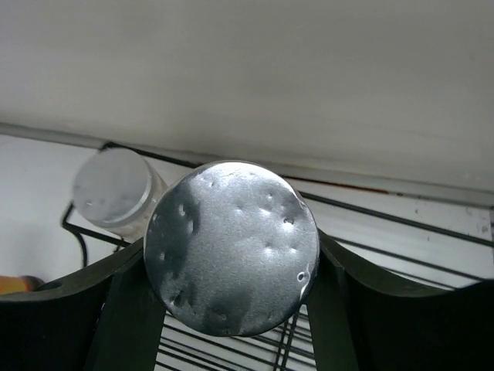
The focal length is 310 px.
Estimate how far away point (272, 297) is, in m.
0.09
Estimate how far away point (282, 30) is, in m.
0.28
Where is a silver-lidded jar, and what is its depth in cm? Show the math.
Pixel: (117, 189)
Edges: (99, 226), (135, 152)
Size in pixels = sqrt((135 - 99)^2 + (226 - 152)^2) = 82 px
True size: about 5.8 cm
Distance from the camera = focal length * true size / size in pixels = 310 * 5.8 / 82 = 21.9 cm
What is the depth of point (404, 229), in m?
0.48
